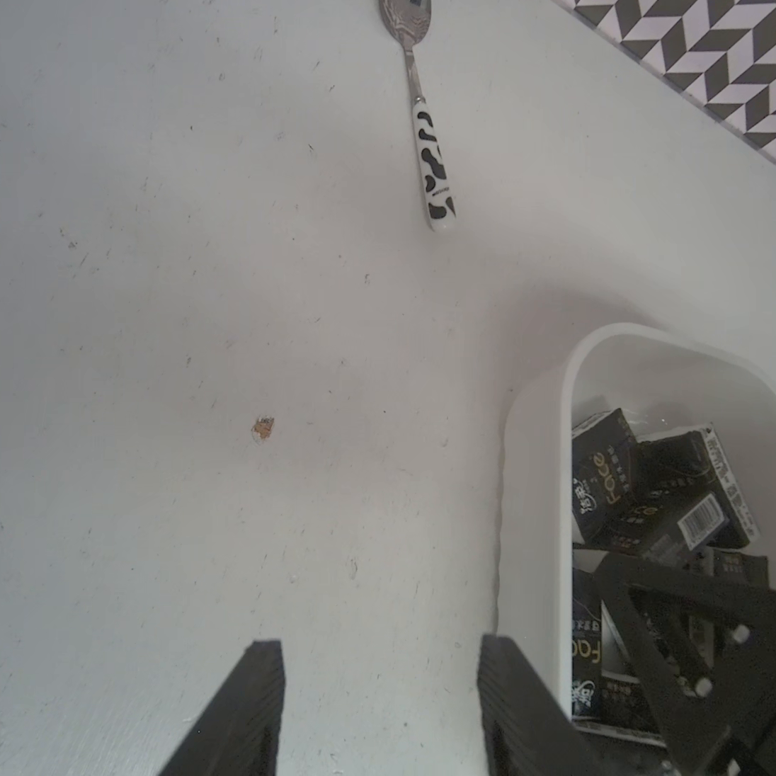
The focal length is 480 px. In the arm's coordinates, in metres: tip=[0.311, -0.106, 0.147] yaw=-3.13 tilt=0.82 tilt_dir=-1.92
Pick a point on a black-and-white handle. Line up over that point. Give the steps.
Black-and-white handle: at (439, 202)
Where the gripper would land: (238, 568)
Error right in the image ≈ 0.106 m
Error up in the image ≈ 0.193 m
Image right, in the arm's axes = (cos(yaw), sin(yaw)) = (cos(-3.13), sin(-3.13)) = (-1.000, -0.012)
Image up, in the arm's axes = (-sin(yaw), cos(yaw)) = (0.012, -1.000)
Move = error right × image right + error up × image up = 0.106 × (-1.000, -0.012) + 0.193 × (0.012, -1.000) = (-0.104, -0.194) m
New position = tip + move = (0.311, -0.106) + (-0.104, -0.194) = (0.207, -0.300) m
Length of the move = √((-0.104)² + (-0.194)²) = 0.220 m
Lined up before moving (within 0.02 m)? 0.220 ≥ 0.02, so no
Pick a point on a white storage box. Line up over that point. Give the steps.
White storage box: at (675, 381)
Where the gripper would land: (238, 568)
Error right in the image ≈ 0.246 m
Error up in the image ≈ 0.094 m
Image right, in the arm's axes = (cos(yaw), sin(yaw)) = (cos(-3.13), sin(-3.13)) = (-1.000, -0.012)
Image up, in the arm's axes = (-sin(yaw), cos(yaw)) = (0.012, -1.000)
Move = error right × image right + error up × image up = 0.246 × (-1.000, -0.012) + 0.094 × (0.012, -1.000) = (-0.245, -0.097) m
New position = tip + move = (0.311, -0.106) + (-0.245, -0.097) = (0.066, -0.203) m
Length of the move = √((-0.245)² + (-0.097)²) = 0.264 m
Lined up before moving (within 0.02 m)? 0.264 ≥ 0.02, so no
